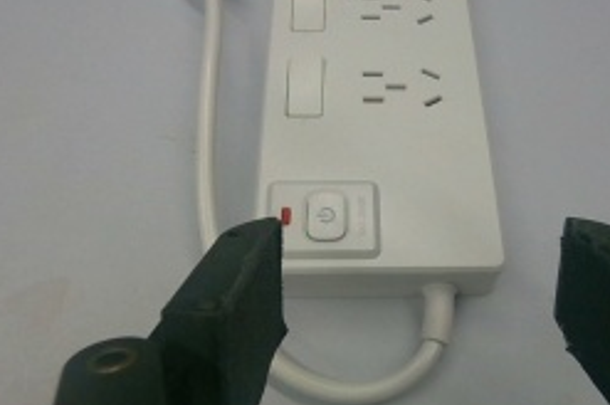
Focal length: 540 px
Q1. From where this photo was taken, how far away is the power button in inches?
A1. 7.2 inches

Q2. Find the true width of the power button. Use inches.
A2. 0.5 inches

